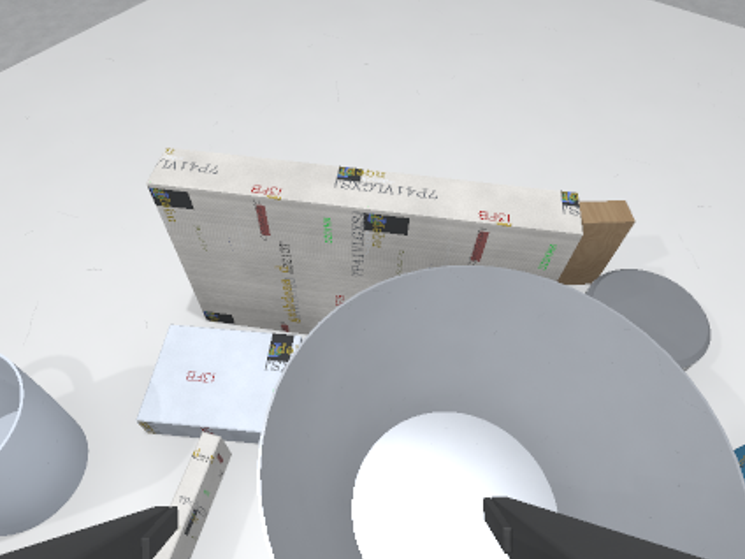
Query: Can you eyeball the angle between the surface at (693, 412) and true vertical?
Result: 13 deg
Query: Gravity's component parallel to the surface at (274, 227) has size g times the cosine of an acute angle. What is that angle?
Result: 0 deg
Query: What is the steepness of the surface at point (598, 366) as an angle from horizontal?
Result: 71 deg
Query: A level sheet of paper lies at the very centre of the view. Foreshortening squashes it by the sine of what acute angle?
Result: 52 deg
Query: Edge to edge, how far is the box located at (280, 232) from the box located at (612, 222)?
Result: 5.6 cm
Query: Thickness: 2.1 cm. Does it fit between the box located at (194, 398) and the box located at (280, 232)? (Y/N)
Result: N
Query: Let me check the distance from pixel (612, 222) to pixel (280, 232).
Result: 22.9 cm
